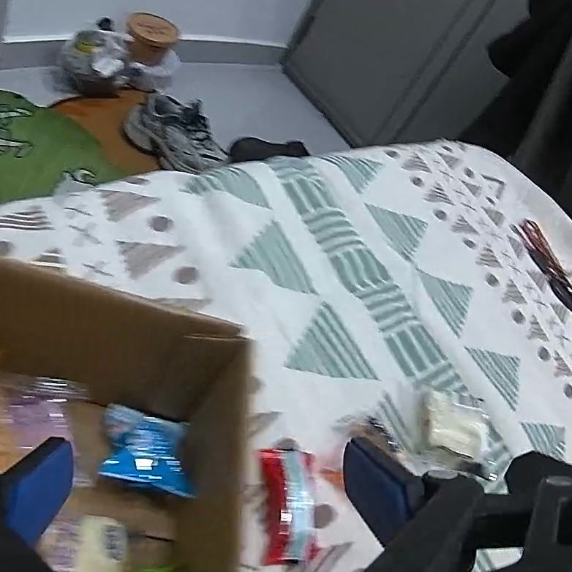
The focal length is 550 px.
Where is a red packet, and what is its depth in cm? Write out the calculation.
Pixel: (287, 513)
Edge pixels: (263, 507), (315, 505)
Size in the image = √((315 − 263)² + (507 − 505)²) = 52 px
Actual size ≈ 2.9 cm
Depth = focal length × actual size ÷ size in the image = 550 × 2.9 ÷ 52 = 30.7 cm
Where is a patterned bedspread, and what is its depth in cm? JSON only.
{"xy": [363, 268], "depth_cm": 42.8}
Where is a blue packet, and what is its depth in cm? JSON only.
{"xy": [148, 450], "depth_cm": 25.5}
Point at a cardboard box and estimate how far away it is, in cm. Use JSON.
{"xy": [85, 297], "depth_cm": 22.5}
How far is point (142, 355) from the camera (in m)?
0.249
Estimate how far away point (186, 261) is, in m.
0.368
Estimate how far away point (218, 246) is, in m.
0.384
